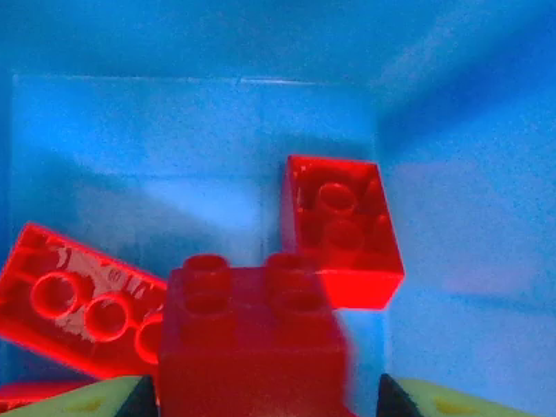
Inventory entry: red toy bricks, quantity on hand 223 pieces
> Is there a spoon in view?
No, there isn't.
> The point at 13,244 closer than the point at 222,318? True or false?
false
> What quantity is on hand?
The entry lists 223 pieces on hand.
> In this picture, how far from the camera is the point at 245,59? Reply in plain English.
It's roughly 165 mm from the lens.
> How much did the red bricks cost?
The photo can't tell me what the red bricks cost.
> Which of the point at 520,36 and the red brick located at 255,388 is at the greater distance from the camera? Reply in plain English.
My answer is the point at 520,36.
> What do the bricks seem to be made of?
Plastic, it seems.
